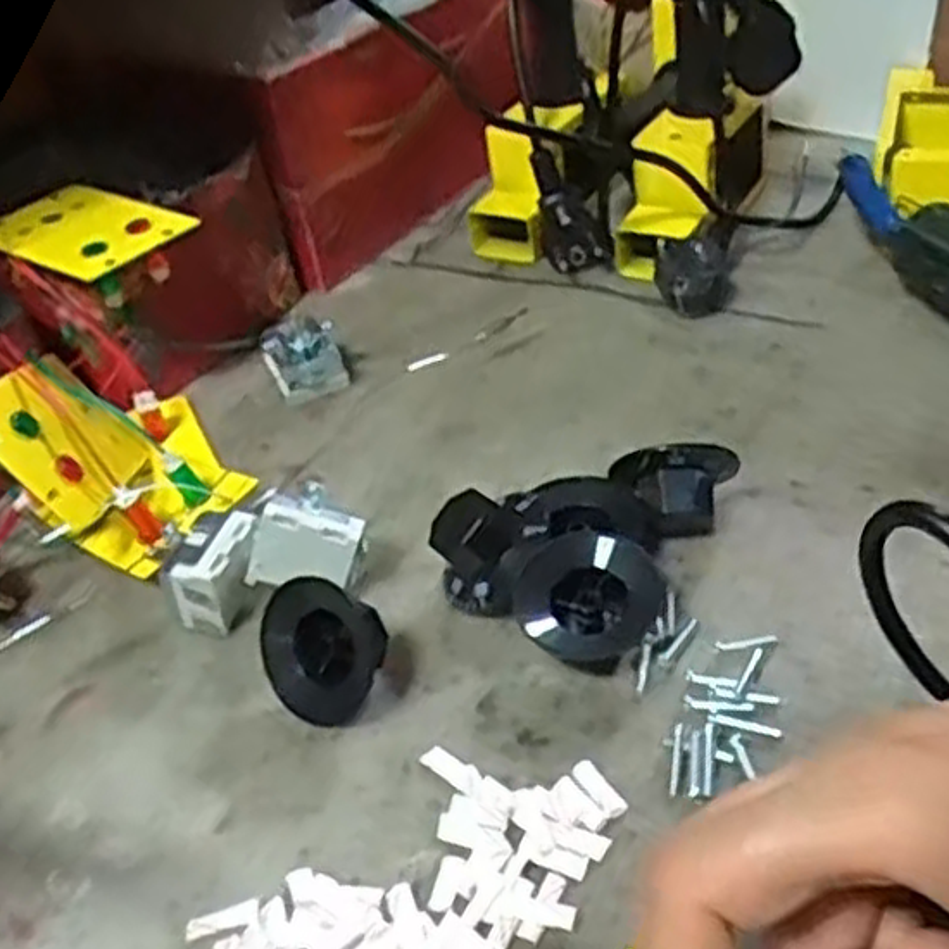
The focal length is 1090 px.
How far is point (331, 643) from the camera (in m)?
0.357
